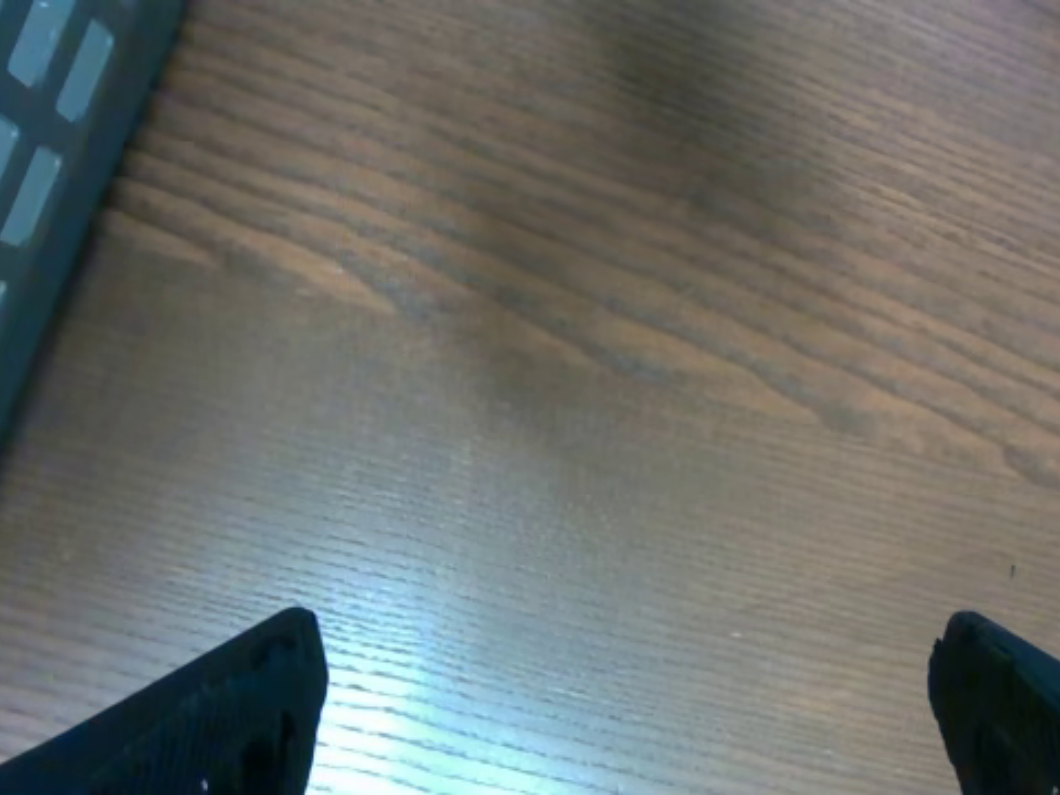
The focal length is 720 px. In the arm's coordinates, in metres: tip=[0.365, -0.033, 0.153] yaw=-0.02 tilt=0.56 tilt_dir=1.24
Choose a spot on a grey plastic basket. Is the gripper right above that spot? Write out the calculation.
Grey plastic basket: pixel (32, 67)
Spot straight below the gripper: (532, 524)
Offset right in the picture ≈ -0.124 m
Offset up in the picture ≈ 0.114 m
Picture right, in the arm's axes = (cos(yaw), sin(yaw)) = (cos(-0.02), sin(-0.02)) = (1.000, -0.020)
Picture up, in the arm's axes = (-sin(yaw), cos(yaw)) = (0.020, 1.000)
Move = offset right × picture right + offset up × picture up = -0.124 × (1.000, -0.020) + 0.114 × (0.020, 1.000) = (-0.122, 0.116) m
Target = tip + move = (0.365, -0.033) + (-0.122, 0.116) = (0.243, 0.083) m
Distance to move = √((-0.122)² + 0.116²) = 0.168 m
Lined up (within 0.02 m)? 0.168 ≥ 0.02, so no
